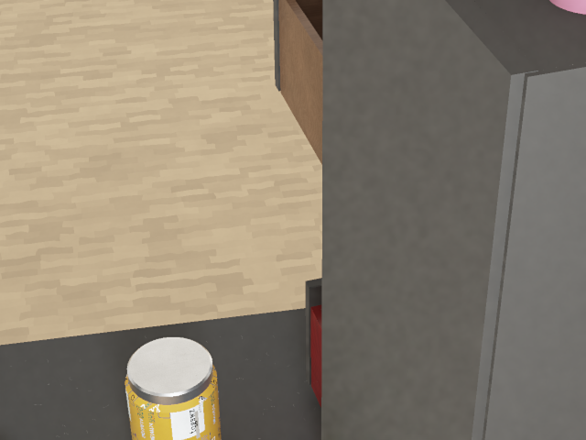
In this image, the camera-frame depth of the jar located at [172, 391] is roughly 115.3 centimeters.
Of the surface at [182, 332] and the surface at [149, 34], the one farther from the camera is the surface at [149, 34].
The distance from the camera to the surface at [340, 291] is 102.9 centimeters.
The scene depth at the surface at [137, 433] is 119.7 centimeters.
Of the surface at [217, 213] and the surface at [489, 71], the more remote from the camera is the surface at [217, 213].
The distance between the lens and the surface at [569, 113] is 64.4 centimeters.
